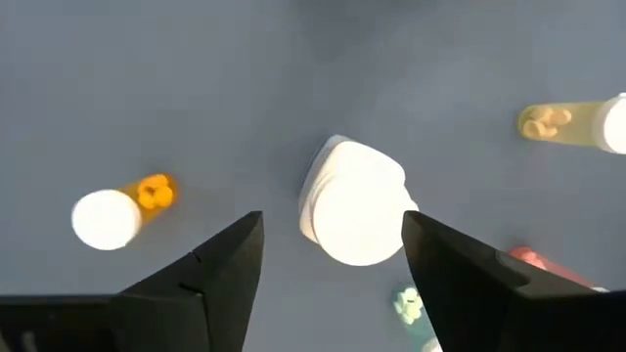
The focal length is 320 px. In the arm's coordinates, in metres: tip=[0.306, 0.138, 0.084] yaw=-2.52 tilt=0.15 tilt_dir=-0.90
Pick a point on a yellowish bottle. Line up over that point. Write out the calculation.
Yellowish bottle: at (566, 123)
Spot straight below the gripper: (334, 222)
Gap right in the image ≈ 0.126 m
Gap up in the image ≈ 0.035 m
Image right, in the arm's axes = (cos(yaw), sin(yaw)) = (cos(-2.52), sin(-2.52)) = (-0.813, -0.582)
Image up, in the arm's axes = (-sin(yaw), cos(yaw)) = (0.582, -0.813)
Move = gap right × image right + gap up × image up = 0.126 × (-0.813, -0.582) + 0.035 × (0.582, -0.813) = (-0.082, -0.102) m
Target = tip + move = (0.306, 0.138) + (-0.082, -0.102) = (0.224, 0.036) m
Length of the move = √((-0.082)² + (-0.102)²) = 0.131 m
Lined up before moving (within 0.02 m)? 0.131 ≥ 0.02, so no
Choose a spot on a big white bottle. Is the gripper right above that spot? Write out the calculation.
Big white bottle: at (357, 199)
Spot straight below the gripper: (334, 222)
Gap right in the image ≈ 0.009 m
Gap up in the image ≈ 0.009 m
Image right, in the arm's axes = (cos(yaw), sin(yaw)) = (cos(-2.52), sin(-2.52)) = (-0.813, -0.582)
Image up, in the arm's axes = (-sin(yaw), cos(yaw)) = (0.582, -0.813)
Move = gap right × image right + gap up × image up = 0.009 × (-0.813, -0.582) + 0.009 × (0.582, -0.813) = (-0.002, -0.013) m
Target = tip + move = (0.306, 0.138) + (-0.002, -0.013) = (0.304, 0.125) m
Length of the move = √((-0.002)² + (-0.013)²) = 0.013 m
Lined up (within 0.02 m)? 0.013 < 0.02, so yes
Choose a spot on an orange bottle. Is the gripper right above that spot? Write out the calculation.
Orange bottle: at (118, 211)
Spot straight below the gripper: (334, 222)
Gap right in the image ≈ -0.093 m
Gap up in the image ≈ -0.002 m
Image right, in the arm's axes = (cos(yaw), sin(yaw)) = (cos(-2.52), sin(-2.52)) = (-0.813, -0.582)
Image up, in the arm's axes = (-sin(yaw), cos(yaw)) = (0.582, -0.813)
Move = gap right × image right + gap up × image up = -0.093 × (-0.813, -0.582) + (-0.002) × (0.582, -0.813) = (0.074, 0.056) m
Target = tip + move = (0.306, 0.138) + (0.074, 0.056) = (0.380, 0.194) m
Length of the move = √(0.074² + 0.056²) = 0.093 m
Lined up (within 0.02 m)? 0.093 ≥ 0.02, so no
